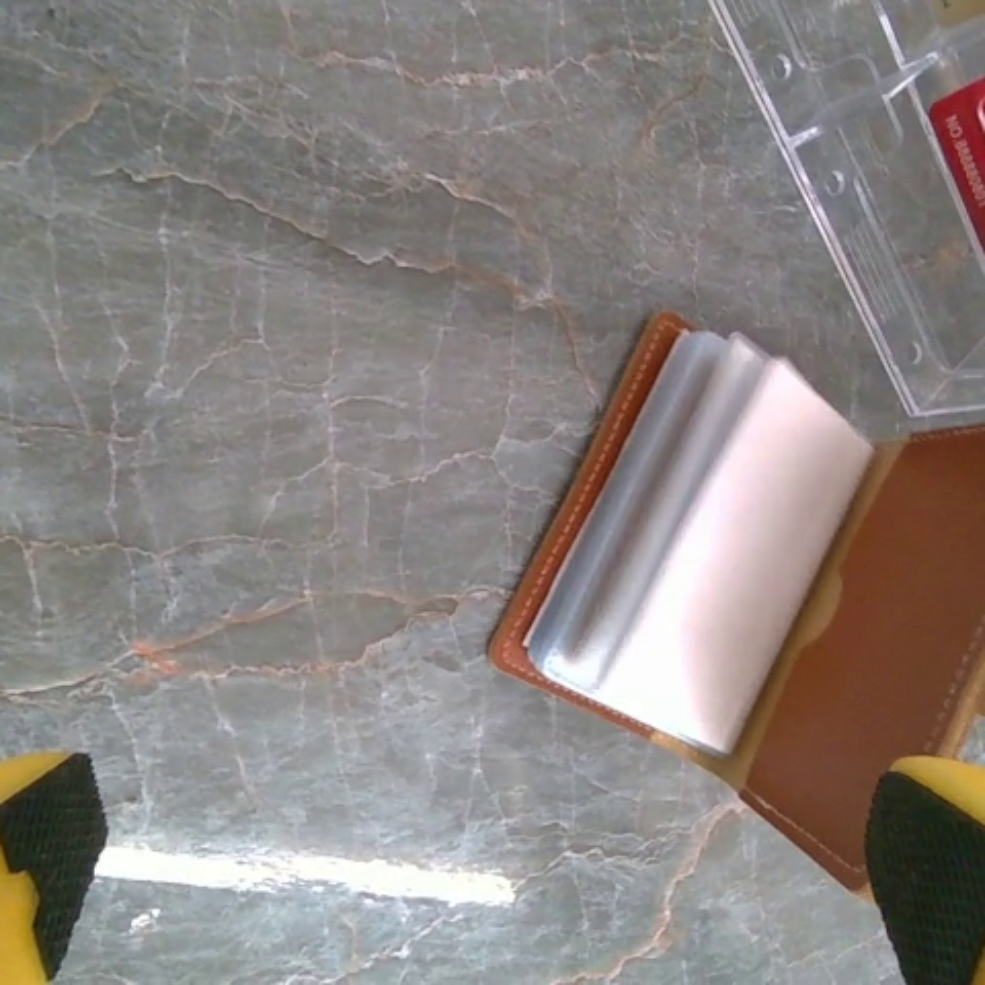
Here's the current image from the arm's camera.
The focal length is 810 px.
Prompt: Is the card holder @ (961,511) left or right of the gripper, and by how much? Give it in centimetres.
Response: 10.4 to the right

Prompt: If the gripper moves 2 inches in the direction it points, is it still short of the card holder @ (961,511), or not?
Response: yes

